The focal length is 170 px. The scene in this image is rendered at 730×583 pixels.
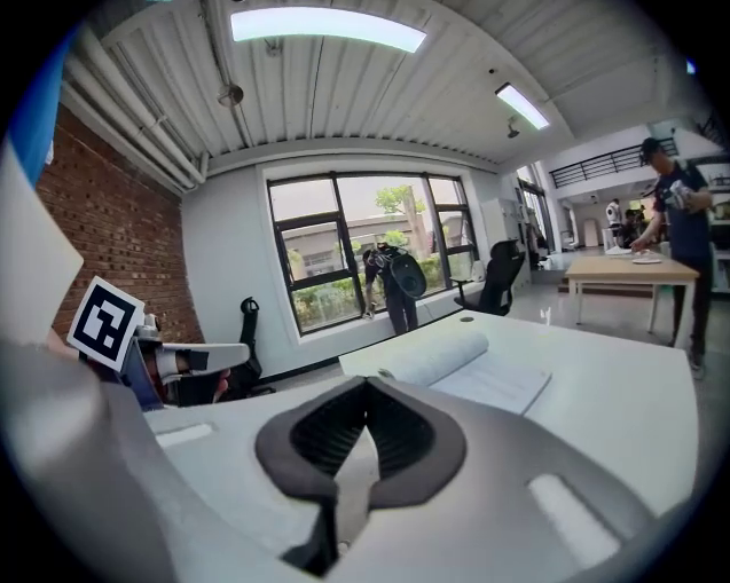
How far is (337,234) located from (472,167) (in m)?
3.096

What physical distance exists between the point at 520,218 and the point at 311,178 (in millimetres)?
3936

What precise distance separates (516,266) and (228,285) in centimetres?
298.0

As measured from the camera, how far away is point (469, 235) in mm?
3061

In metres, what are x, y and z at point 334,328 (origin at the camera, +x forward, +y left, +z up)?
(2.291, 0.418, -0.496)

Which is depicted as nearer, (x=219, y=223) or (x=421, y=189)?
(x=219, y=223)

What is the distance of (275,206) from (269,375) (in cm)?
218.8

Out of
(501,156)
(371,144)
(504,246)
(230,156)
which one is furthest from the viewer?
(501,156)

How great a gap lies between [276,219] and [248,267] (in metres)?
0.778

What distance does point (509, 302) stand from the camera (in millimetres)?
1469

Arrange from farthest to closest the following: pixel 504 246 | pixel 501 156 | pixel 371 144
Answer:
pixel 501 156, pixel 371 144, pixel 504 246

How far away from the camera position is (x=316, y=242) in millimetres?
2257

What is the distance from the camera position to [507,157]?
8.386ft

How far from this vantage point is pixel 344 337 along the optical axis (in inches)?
83.70

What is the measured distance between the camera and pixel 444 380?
32.7 centimetres

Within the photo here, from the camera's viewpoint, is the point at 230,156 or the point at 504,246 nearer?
the point at 504,246

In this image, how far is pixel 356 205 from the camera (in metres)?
2.430

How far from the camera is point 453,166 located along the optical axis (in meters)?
2.572

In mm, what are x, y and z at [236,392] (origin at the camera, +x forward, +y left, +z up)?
(1406, 1333, -1045)

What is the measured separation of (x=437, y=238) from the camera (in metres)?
2.835

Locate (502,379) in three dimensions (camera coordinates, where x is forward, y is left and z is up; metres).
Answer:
(0.268, -0.274, -0.177)

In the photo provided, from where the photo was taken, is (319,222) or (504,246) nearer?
(504,246)

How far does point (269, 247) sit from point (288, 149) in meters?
1.263
